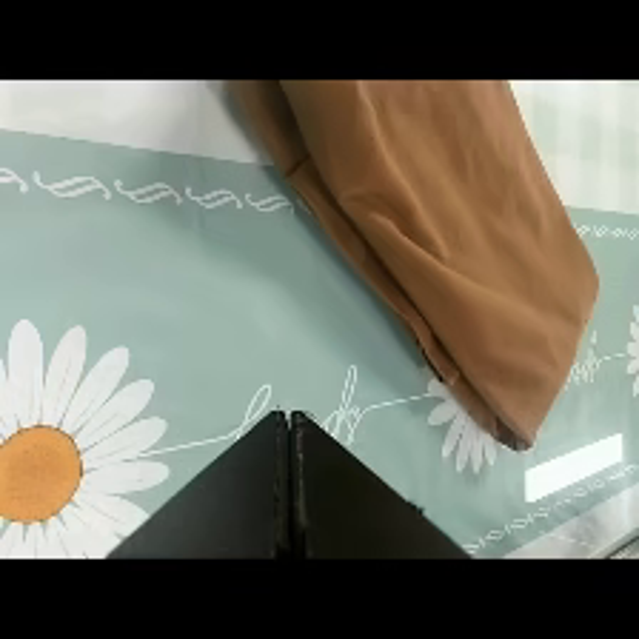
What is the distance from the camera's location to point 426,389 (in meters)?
0.429

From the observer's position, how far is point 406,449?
0.418m

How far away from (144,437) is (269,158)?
14.9cm

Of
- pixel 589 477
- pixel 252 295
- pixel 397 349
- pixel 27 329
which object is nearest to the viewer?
pixel 27 329

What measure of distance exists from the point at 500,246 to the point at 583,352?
17.2cm

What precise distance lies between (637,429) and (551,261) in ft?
0.802

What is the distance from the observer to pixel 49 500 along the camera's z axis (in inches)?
10.68

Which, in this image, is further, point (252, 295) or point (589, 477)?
point (589, 477)

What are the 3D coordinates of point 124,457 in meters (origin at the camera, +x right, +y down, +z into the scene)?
(-0.074, 0.054, 0.293)

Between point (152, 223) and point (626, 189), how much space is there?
477 millimetres

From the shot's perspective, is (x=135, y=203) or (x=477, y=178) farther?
(x=477, y=178)

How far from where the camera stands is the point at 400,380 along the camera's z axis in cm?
41.3

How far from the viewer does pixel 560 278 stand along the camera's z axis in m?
0.502

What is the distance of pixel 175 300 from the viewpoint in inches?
12.12

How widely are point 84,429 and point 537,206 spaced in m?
0.353

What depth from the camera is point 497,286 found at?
1.450 feet

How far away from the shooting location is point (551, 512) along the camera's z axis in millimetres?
539

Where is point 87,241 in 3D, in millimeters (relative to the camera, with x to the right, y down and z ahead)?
(-86, -37, 279)

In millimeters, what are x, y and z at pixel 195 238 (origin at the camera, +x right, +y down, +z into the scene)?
(-47, -42, 314)

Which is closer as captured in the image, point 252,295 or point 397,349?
point 252,295

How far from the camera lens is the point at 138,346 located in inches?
11.65

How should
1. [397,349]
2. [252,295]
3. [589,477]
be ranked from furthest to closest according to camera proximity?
[589,477]
[397,349]
[252,295]
